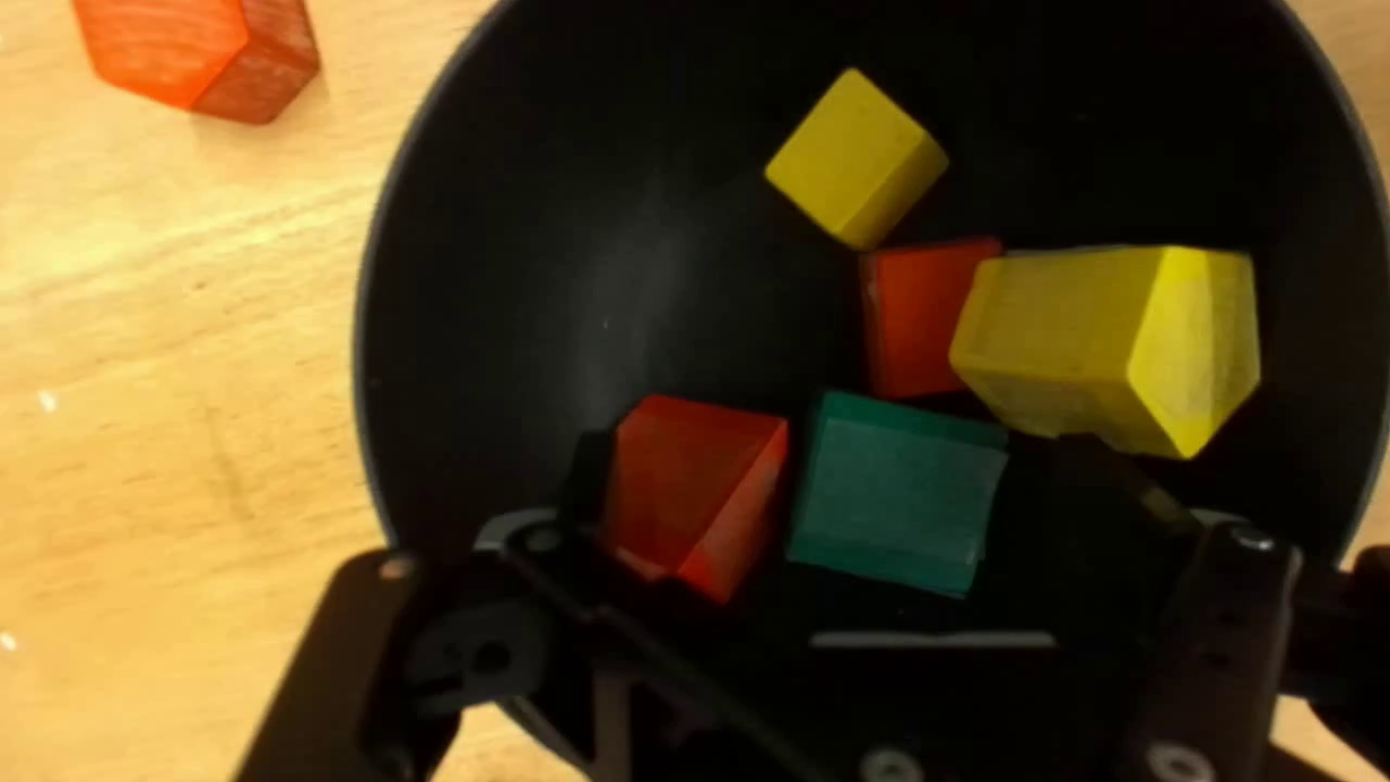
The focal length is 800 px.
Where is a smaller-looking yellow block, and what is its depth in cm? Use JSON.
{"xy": [853, 156], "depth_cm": 16.7}
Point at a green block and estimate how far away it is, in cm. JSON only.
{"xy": [900, 495], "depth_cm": 17.2}
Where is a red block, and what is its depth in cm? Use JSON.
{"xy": [695, 489], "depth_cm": 16.2}
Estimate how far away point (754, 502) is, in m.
0.170
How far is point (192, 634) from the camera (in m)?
0.224
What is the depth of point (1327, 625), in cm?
11.2
